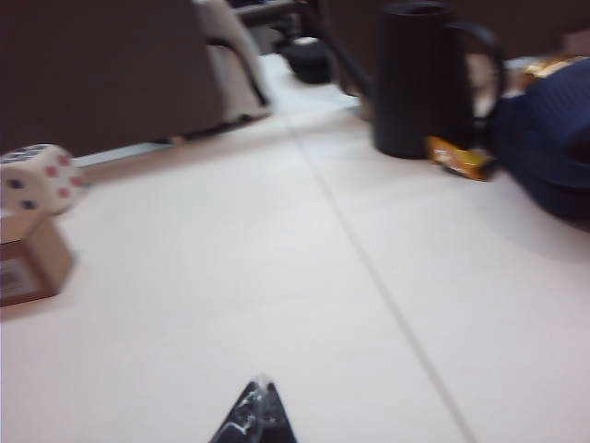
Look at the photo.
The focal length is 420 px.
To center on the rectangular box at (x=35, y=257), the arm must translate left.
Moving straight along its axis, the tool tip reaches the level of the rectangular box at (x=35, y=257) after 10 in.
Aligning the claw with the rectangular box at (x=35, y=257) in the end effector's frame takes 10 in left and 6 in down.
